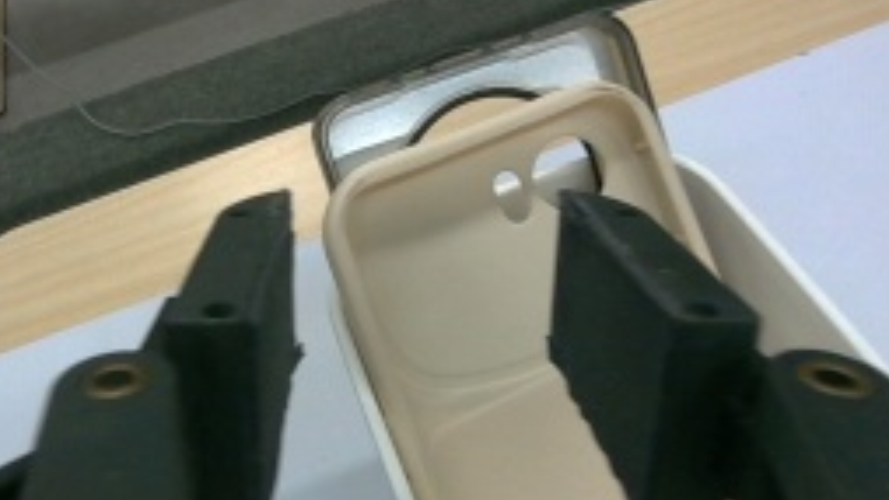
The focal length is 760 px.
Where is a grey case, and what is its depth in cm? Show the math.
Location: (463, 85)
Edges: (316, 136), (637, 52)
Size in the image = sqrt((637 - 316)**2 + (136 - 52)**2) = 332 px
Actual size ~ 7.8 cm
Depth = focal length * actual size / size in the image = 760 * 7.8 / 332 = 17.9 cm
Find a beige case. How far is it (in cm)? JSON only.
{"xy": [498, 372], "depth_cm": 17.5}
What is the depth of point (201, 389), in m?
0.07
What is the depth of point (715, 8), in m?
0.42
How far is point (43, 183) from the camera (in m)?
1.46
